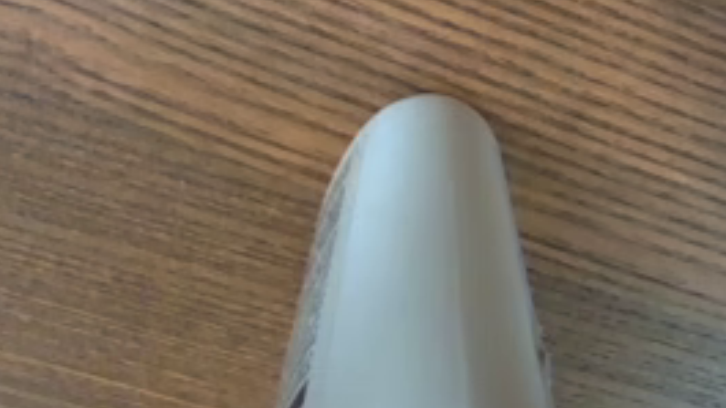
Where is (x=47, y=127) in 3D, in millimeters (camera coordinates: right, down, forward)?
(-54, -13, 157)

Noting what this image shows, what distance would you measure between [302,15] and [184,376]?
3.00 inches

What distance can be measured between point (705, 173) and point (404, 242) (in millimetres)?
73

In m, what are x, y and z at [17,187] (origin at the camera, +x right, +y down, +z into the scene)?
(-0.062, -0.003, 0.162)

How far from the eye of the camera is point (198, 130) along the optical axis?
155mm

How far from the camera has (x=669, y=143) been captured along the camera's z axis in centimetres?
14.8

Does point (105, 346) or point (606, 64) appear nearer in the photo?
point (606, 64)

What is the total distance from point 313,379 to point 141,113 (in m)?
0.084

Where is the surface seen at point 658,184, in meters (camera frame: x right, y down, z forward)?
(0.051, -0.003, 0.152)

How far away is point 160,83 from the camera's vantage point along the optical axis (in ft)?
0.497

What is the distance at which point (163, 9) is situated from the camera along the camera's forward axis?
146mm

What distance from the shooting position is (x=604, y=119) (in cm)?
14.8

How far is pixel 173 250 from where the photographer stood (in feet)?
0.540

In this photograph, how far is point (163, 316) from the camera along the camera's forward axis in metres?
0.171

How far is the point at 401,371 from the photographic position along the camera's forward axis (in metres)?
0.078

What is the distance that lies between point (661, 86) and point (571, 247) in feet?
0.107

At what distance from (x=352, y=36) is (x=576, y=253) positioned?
5.5cm

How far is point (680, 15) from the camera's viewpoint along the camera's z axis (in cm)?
14.0

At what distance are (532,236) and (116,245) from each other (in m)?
0.076

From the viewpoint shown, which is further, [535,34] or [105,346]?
[105,346]

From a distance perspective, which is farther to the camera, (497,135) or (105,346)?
(105,346)
